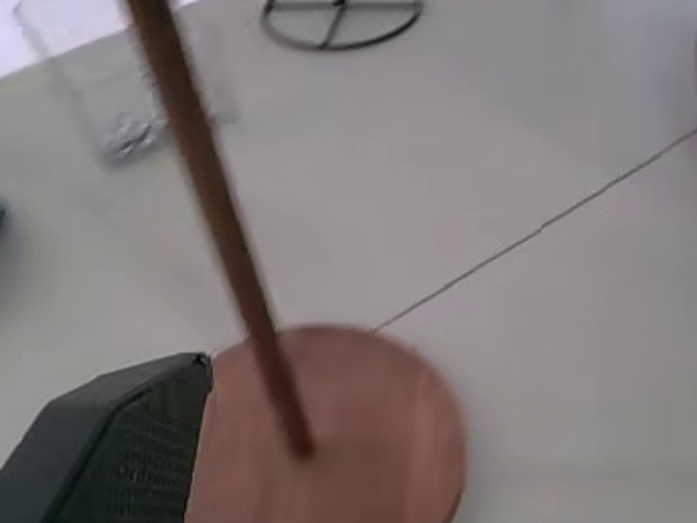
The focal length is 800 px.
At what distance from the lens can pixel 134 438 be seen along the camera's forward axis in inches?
3.10

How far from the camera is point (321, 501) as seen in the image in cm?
30.6

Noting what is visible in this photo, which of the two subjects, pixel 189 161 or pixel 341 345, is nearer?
pixel 189 161

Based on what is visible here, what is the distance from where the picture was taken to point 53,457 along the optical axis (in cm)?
7.0

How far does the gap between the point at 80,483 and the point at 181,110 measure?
136 millimetres

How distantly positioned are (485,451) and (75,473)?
0.276 m

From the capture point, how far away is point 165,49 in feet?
0.586

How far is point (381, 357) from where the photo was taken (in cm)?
35.5

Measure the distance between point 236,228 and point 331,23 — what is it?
1.415ft

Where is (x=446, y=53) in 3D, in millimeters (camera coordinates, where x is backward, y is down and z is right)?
(-566, -145, 69)

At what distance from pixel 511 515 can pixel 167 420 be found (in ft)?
0.791

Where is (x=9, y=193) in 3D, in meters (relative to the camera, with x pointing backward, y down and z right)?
(-0.511, -0.041, -0.209)

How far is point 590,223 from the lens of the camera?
16.42 inches

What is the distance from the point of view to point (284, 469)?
1.045 feet

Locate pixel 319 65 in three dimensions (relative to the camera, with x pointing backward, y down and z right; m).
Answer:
(-0.575, -0.137, -0.020)

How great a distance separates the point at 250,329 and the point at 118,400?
17.5 cm

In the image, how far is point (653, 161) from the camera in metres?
0.451

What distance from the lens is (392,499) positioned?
302mm

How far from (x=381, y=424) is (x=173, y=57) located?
0.193m

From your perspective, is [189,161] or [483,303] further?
[483,303]
